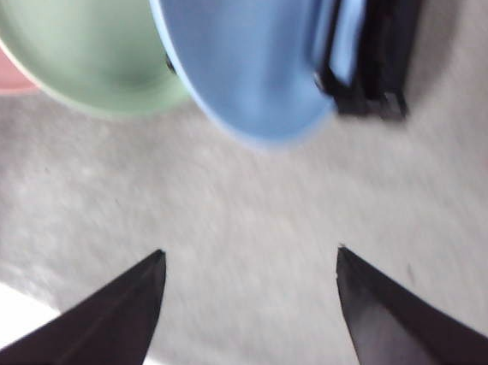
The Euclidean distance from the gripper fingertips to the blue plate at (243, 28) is 18 cm.
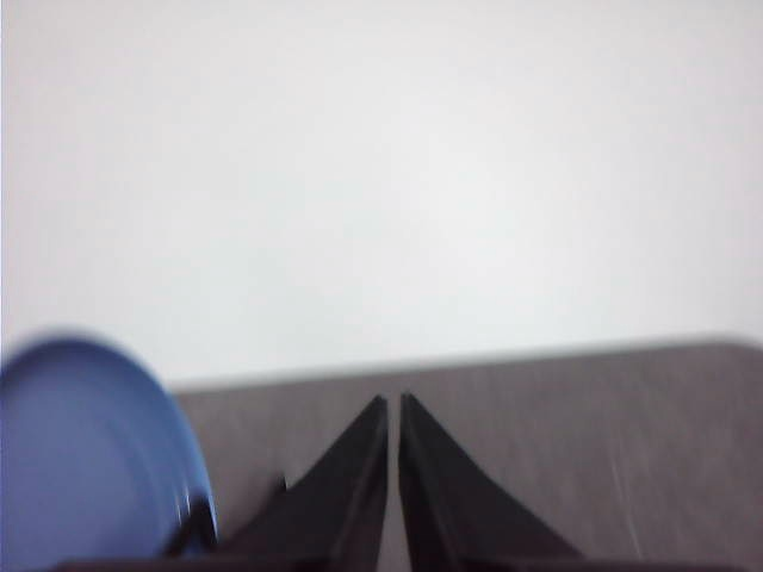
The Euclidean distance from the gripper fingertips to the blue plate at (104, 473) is 29 cm.
